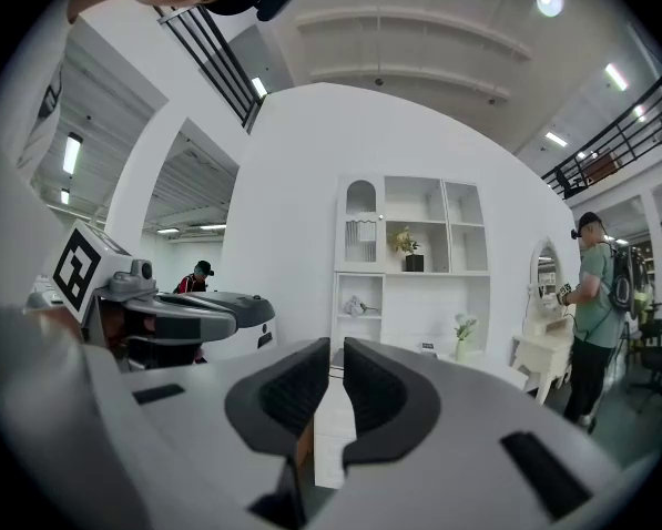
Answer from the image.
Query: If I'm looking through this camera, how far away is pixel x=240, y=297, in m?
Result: Around 0.945 m
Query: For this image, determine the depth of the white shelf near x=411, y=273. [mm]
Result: Around 913 mm
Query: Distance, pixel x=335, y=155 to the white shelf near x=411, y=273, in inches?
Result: Around 47.2 in
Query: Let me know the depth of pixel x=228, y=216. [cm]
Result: Around 150.0 cm
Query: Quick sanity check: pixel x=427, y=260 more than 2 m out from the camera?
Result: No
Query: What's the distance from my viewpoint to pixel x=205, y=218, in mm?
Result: Around 3467 mm
